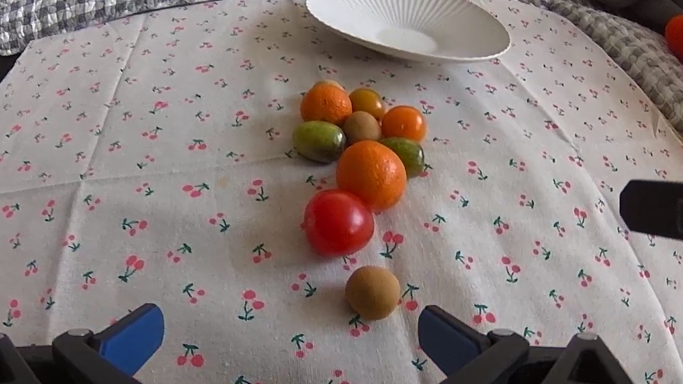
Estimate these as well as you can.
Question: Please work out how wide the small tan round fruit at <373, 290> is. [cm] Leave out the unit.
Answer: 2.8

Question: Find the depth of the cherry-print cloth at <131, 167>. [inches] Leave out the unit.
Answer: 10.7

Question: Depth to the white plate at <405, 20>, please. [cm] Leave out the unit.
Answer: 40.3

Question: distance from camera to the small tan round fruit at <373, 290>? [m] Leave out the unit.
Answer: 0.189

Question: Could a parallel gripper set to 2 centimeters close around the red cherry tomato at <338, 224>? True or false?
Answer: false

